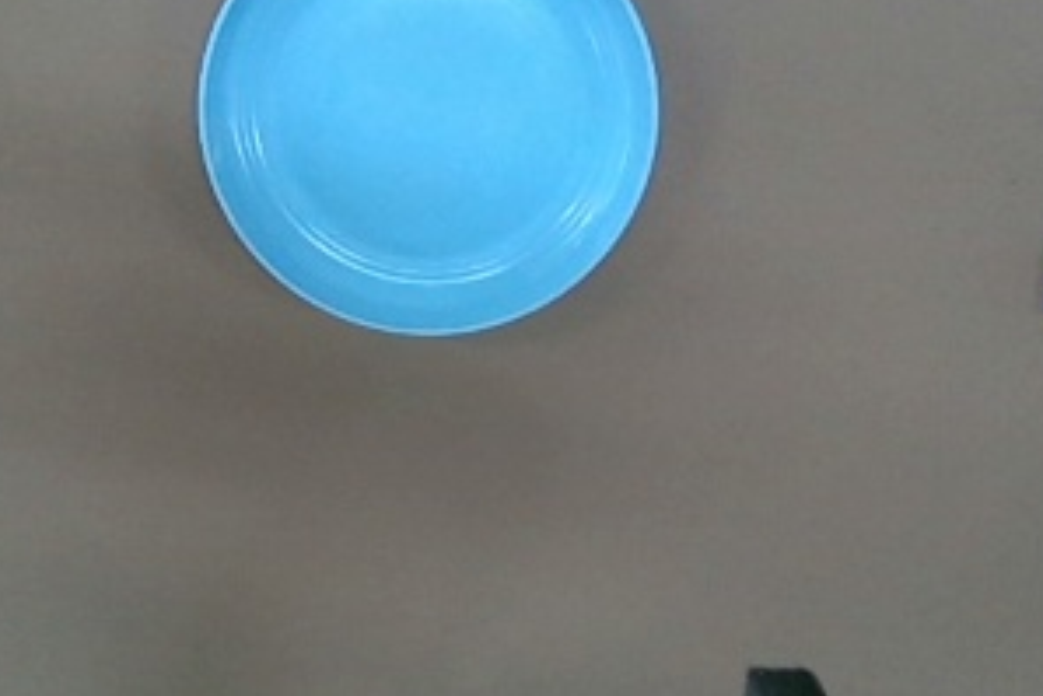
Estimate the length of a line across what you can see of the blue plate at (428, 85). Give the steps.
Physical size ~ 19.6 cm
Edge pixels: (201, 110), (656, 110)
Size in the image = 656 - 201 = 455 px
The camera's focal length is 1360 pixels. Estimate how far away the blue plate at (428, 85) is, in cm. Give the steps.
Distance from the camera = focal length * physical size / size in the image = 1360 * 19.6 / 455 = 58.6 cm
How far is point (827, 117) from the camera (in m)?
0.609
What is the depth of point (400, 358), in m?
0.636
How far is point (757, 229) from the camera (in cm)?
62.2
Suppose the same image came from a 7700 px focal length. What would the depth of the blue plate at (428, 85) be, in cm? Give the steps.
Distance from the camera = focal length * physical size / size in the image = 7700 * 19.6 / 455 = 331.7 cm
